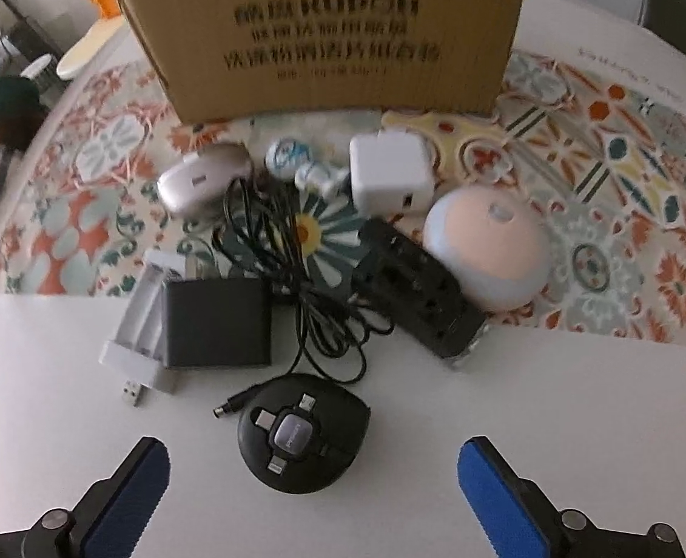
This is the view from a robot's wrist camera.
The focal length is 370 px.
<question>Please determine how far apart the open cardboard box at (332, 23) and the white battery charger at (141, 333) are. Tell me briefly.</question>
<answer>roughly 21.1cm</answer>
<question>In three-dimensional space, how far apart are the pink oval case at (201, 178) and the white cube plug at (389, 172)? Tell me briefly.</question>
<answer>Roughly 10.6cm in a straight line.</answer>
<question>Distance between the black adapter at (216, 323) and the black power strip at (420, 296) please
Tell me briefly.</question>
<answer>Looks like 9.3cm.</answer>
<question>Q: distance between the pale dome lamp at (489, 251) and the point at (536, 322)? Tell me briefly.</question>
<answer>Around 5.5cm.</answer>
<question>Between the point at (224, 476) and the point at (469, 217), how far is it? Tell me briefly.</question>
<answer>About 17.8cm.</answer>
<question>Hey, which is nearer the camera, the pink oval case at (201, 178) or the black power strip at (420, 296)? Tell me briefly.</question>
<answer>The black power strip is the nearer one.</answer>
<question>How much distance separates the camera from the white battery charger at (141, 333)? Tell me briefly.</question>
<answer>Roughly 18.8cm from the viewpoint.</answer>
